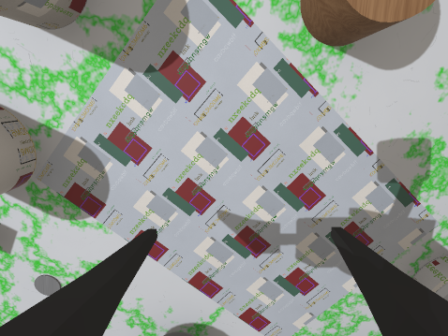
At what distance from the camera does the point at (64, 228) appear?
9.6 inches
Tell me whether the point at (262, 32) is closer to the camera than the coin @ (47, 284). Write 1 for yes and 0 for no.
1
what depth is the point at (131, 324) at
10.7 inches
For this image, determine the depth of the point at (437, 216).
8.6 inches
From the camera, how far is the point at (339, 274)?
9.5 inches
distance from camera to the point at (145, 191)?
9.0 inches
